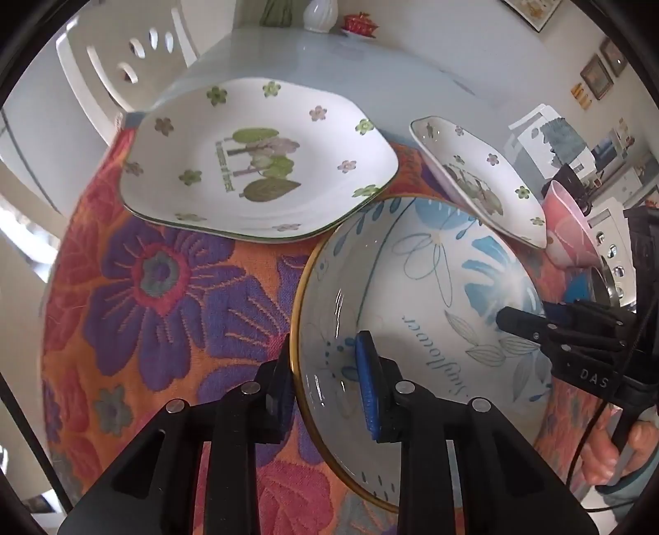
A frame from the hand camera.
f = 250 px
Can you measure the surface at <489, 89> to the surface at <489, 340> in centimeters? No need to be exact. Don't use digits.
One hundred six centimetres

the depth at the surface at <206, 435> in centimeters? No need to be exact. Don't use digits.
Seven centimetres

Estimate depth: the surface at <367, 435>. I need it in centimeters. No need to be exact. Don't use digits.
Ten centimetres

Camera-wise, the surface at <526, 322> or the surface at <489, 89>, which is closer?
The surface at <526, 322>

How far from the surface at <206, 435> is the surface at <256, 399> in centimeters? No need to be exact. Don't use digits.
Two centimetres

Which one is farther, camera-wise: the surface at <489, 340> or the surface at <256, 399>?
The surface at <489, 340>

How much distance lies between the surface at <526, 322> and the surface at <347, 297>, point to point in centimeters? No need to be exact. Don't use digits.
Thirteen centimetres

How far is the surface at <347, 297> from where the picture was taken in centimeters? No need to be exact. Don't use digits.
Thirteen centimetres

